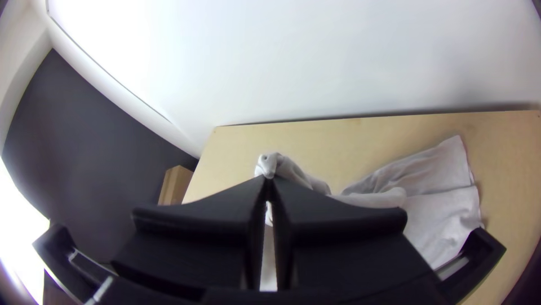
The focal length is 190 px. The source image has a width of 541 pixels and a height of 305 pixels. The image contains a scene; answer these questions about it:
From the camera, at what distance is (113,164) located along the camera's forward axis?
3.819 feet

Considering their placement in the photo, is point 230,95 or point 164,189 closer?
point 230,95

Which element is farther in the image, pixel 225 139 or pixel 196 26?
pixel 225 139

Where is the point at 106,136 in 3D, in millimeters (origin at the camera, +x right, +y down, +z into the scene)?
(-1310, 64, 1142)

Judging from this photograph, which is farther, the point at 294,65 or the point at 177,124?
the point at 177,124

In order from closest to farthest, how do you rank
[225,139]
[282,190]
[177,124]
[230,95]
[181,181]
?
[282,190]
[230,95]
[225,139]
[177,124]
[181,181]

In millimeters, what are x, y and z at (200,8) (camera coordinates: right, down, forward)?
(-145, -254, 334)

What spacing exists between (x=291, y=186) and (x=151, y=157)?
1.736m

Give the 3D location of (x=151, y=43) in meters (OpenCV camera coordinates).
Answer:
(-0.360, -0.259, 0.468)

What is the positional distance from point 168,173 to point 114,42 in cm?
124.9

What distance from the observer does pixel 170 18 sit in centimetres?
37.0

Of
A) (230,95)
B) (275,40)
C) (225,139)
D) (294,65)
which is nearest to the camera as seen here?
(275,40)

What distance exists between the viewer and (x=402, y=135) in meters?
0.356

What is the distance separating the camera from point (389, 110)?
422 millimetres

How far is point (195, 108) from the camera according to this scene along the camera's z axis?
0.766 metres

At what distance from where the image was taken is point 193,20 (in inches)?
14.43

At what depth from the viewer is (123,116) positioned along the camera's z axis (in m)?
1.284

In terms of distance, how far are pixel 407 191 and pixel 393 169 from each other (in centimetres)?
5.9

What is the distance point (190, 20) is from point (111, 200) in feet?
5.064

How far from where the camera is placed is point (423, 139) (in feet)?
1.043

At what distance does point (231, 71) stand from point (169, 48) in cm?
20.5

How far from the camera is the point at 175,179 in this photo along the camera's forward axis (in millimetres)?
1326

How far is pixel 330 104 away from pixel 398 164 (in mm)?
232
